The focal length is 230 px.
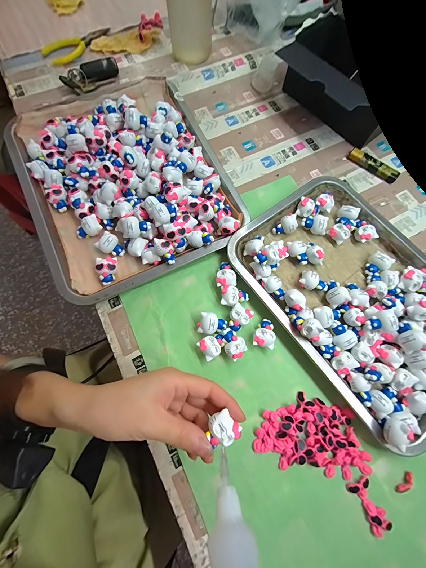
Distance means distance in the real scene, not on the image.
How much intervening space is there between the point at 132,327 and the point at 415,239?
41.2 cm

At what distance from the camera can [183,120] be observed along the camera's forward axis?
0.364 metres

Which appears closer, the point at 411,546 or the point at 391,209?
the point at 411,546

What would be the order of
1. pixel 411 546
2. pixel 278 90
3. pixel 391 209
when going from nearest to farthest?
pixel 411 546 → pixel 391 209 → pixel 278 90

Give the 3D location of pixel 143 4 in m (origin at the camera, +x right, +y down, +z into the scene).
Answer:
(-0.143, -0.575, 0.480)

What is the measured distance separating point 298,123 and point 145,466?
0.612m

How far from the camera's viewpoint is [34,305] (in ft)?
3.487

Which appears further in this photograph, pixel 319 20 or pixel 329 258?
pixel 319 20

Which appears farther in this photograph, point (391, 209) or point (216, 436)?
point (391, 209)

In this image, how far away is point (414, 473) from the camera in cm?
25.2

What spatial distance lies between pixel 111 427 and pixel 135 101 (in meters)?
0.438

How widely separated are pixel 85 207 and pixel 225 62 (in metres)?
0.358

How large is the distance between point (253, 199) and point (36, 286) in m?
1.161

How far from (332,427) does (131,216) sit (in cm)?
33.6

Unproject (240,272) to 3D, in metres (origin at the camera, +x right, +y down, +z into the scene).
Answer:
(0.034, -0.014, 0.294)

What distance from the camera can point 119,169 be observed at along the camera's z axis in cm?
31.8

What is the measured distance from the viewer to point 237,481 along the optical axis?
0.795ft

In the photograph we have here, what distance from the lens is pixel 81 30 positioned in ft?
1.408

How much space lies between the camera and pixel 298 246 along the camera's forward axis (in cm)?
30.2

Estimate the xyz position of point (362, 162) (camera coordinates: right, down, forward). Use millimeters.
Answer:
(237, -193, 370)

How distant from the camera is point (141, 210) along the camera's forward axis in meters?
0.309

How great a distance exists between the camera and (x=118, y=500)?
0.963 feet

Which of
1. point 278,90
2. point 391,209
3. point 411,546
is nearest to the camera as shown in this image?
point 411,546
